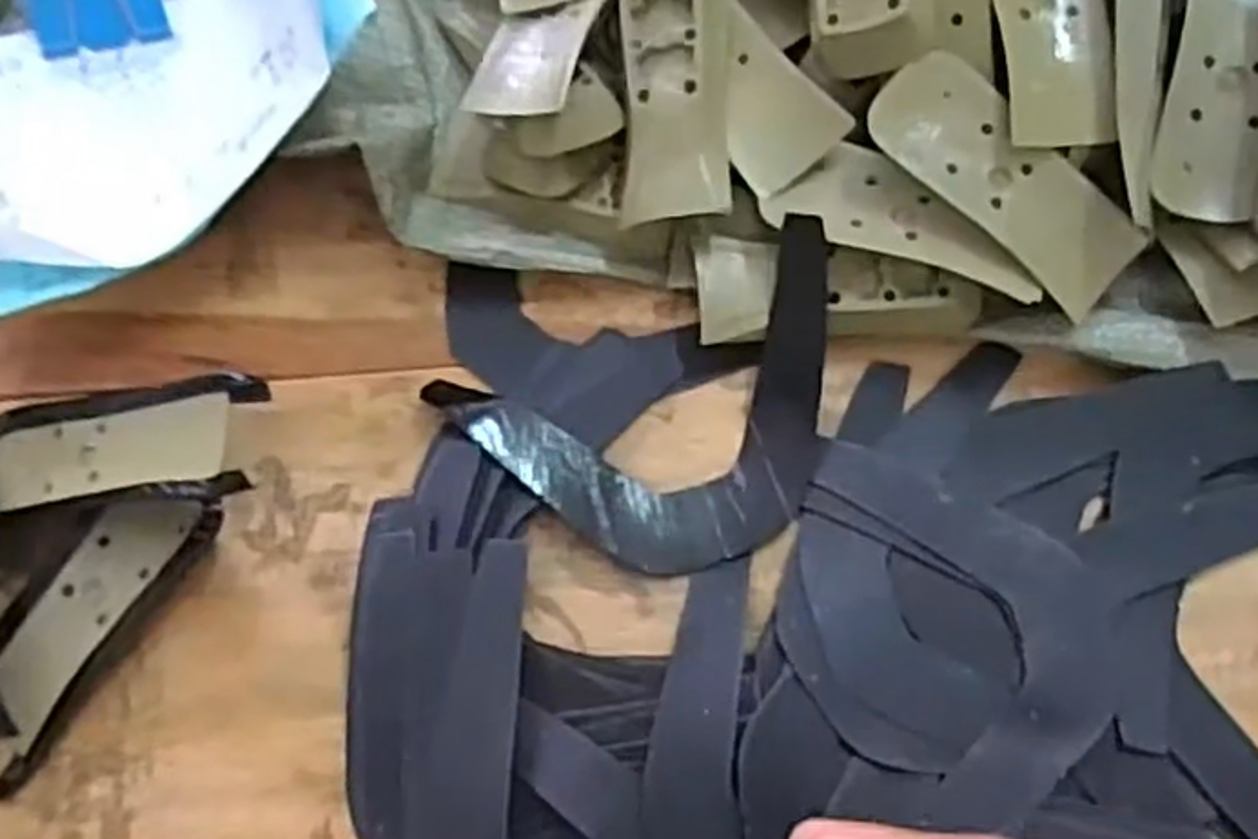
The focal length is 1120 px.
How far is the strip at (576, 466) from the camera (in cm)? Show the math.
Endpoints: (427, 403), (821, 226)
True size ≈ 15.6 cm
Apparent size = sqrt((821 - 427)^2 + (403 - 226)^2) = 432 px
Distance from the camera = focal length * true size / apparent size = 1120 * 15.6 / 432 = 40.4 cm
